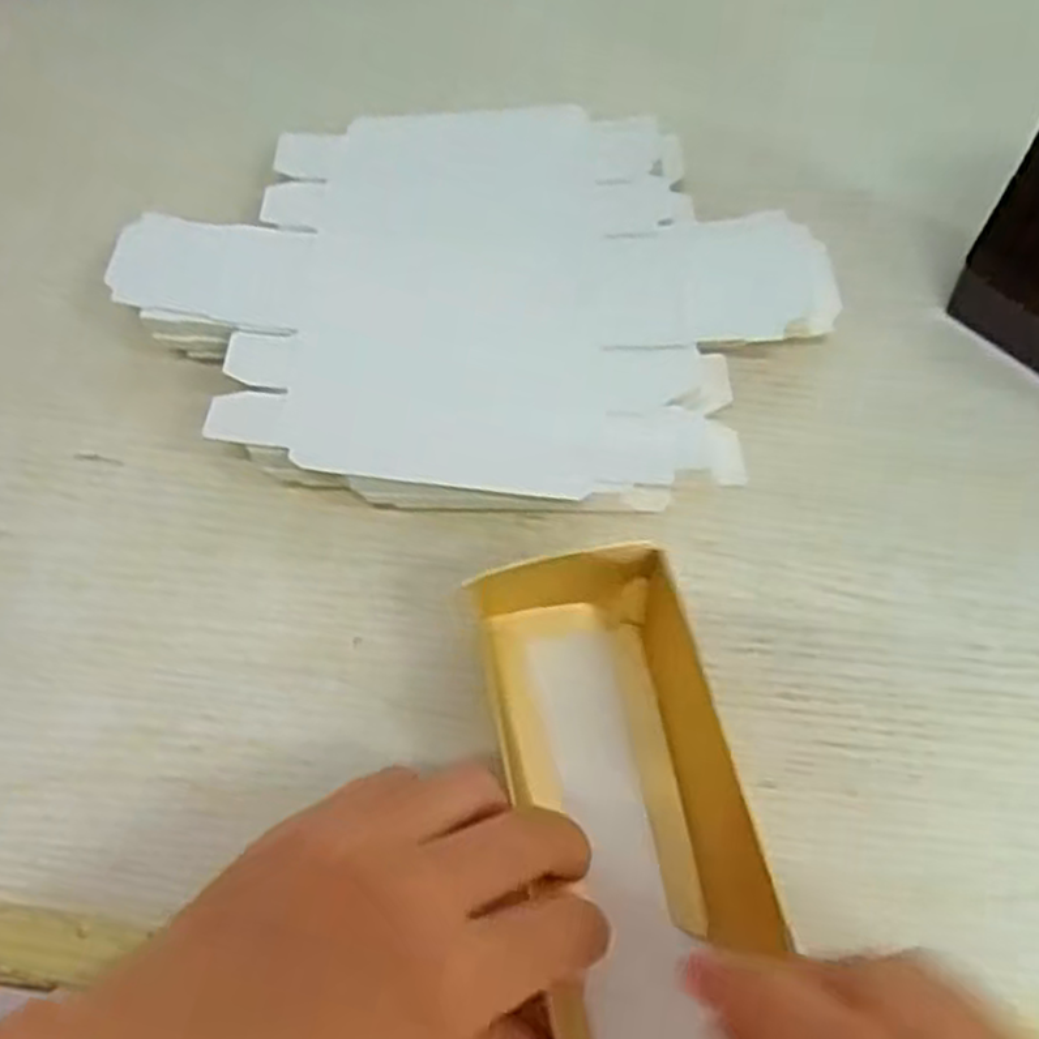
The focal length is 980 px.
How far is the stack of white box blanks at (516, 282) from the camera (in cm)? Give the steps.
Edge pixels: (109, 296), (840, 314)
Physical size ~ 28.1 cm
Size in the image = sqrt((840 - 109)**2 + (314 - 296)**2) = 731 px
Distance = focal length * physical size / size in the image = 980 * 28.1 / 731 = 37.7 cm
